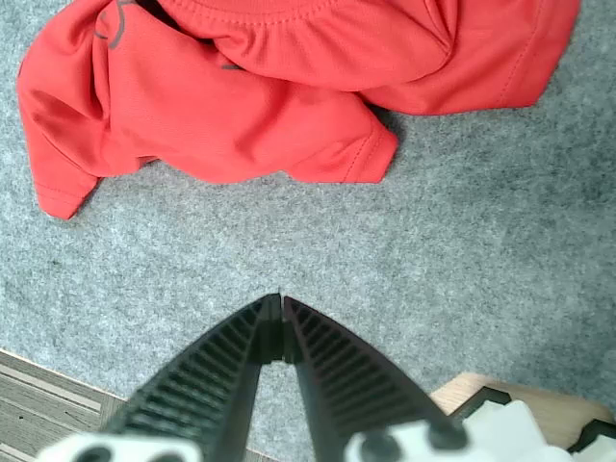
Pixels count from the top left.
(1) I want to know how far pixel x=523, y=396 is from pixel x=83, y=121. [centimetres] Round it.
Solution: About 28 cm.
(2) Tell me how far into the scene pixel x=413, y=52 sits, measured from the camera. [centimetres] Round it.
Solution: Around 19 cm.
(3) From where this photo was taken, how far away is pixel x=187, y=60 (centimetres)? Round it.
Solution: I'd say 19 cm.
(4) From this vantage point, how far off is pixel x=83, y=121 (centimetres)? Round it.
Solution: Pixel x=83, y=121 sits about 25 cm away.
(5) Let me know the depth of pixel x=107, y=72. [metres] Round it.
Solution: Roughly 0.21 m.
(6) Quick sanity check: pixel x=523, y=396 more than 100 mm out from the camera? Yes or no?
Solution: yes
